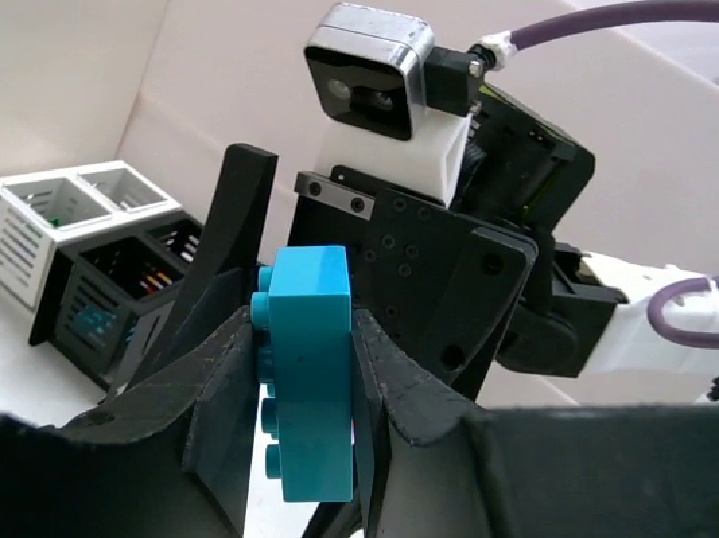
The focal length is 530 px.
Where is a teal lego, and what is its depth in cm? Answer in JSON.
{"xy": [302, 301], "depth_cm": 12.1}
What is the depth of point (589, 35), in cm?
62.8
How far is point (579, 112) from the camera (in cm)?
65.5
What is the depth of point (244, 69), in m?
0.779
